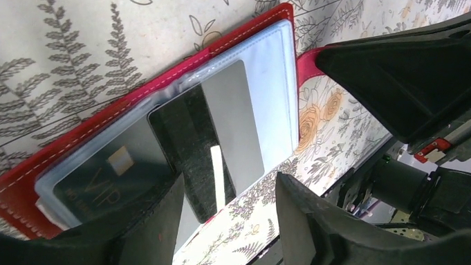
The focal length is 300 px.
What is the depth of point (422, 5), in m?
0.334
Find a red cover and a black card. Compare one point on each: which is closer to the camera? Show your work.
Red cover: at (9, 195), depth ≈ 9.8 cm
Black card: at (119, 174), depth ≈ 12.2 cm
Compare the depths: 9.8 < 12.2
Answer: red cover
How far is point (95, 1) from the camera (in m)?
0.098
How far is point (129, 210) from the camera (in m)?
0.093
